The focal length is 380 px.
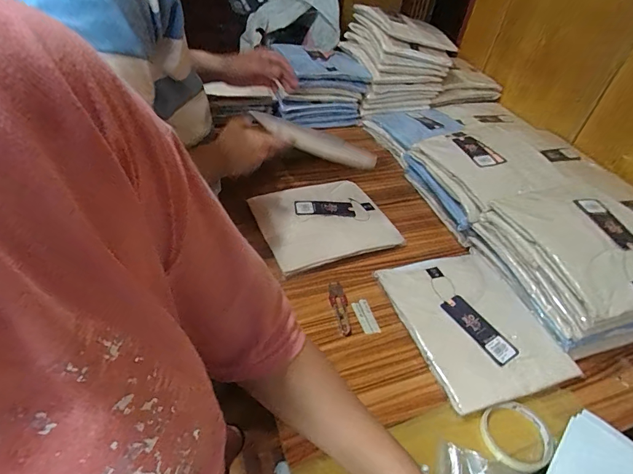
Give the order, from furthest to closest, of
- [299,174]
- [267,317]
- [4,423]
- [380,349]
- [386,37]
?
[386,37] → [299,174] → [380,349] → [267,317] → [4,423]

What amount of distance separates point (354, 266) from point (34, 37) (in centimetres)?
58.2

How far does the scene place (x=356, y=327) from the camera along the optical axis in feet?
1.953

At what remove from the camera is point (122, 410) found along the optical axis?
178mm

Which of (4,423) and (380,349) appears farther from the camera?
(380,349)

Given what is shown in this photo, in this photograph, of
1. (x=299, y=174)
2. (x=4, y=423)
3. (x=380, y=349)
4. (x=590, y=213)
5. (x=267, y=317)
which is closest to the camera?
(x=4, y=423)

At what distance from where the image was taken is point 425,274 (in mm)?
662

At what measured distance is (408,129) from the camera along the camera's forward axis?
0.998m

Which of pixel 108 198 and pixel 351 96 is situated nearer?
pixel 108 198

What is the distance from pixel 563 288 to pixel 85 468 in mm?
608

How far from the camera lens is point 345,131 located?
1094 mm

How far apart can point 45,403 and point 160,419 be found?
0.188ft

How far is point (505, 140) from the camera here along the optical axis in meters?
0.809

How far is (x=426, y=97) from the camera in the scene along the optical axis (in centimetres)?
112.2

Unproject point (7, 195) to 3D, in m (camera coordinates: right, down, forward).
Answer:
(-0.116, -0.016, 0.145)

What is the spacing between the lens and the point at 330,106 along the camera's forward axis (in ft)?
3.456

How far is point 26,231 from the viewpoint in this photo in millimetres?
149

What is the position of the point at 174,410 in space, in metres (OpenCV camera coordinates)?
(-0.077, 0.094, 0.209)

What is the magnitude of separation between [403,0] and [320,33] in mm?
572

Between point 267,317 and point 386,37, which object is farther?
point 386,37

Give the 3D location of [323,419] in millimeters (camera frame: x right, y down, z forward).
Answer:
(6, 161, 339)

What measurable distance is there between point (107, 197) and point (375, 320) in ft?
1.623

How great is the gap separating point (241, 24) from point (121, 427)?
2538mm
